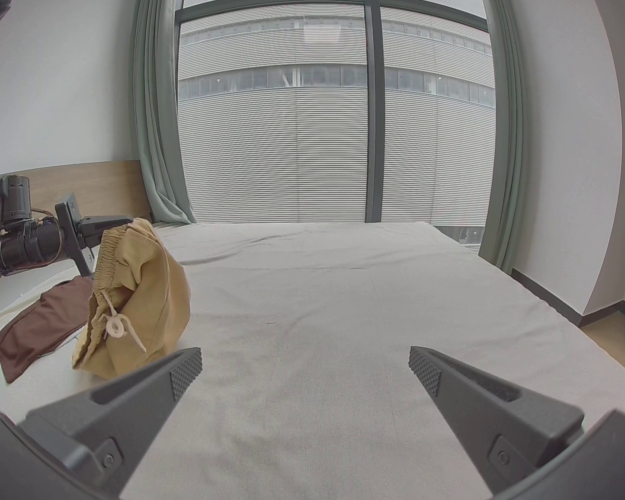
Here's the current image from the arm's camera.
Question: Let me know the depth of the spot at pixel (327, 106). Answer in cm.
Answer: 130.8 centimetres

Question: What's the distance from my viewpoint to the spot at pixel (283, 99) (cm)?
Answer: 127.2 centimetres

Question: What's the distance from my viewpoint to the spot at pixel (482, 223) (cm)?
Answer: 146.4 centimetres

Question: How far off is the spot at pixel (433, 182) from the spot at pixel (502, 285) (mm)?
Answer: 956 millimetres

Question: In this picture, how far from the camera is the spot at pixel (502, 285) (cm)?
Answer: 63.8 centimetres

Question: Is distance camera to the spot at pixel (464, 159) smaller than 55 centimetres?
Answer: no

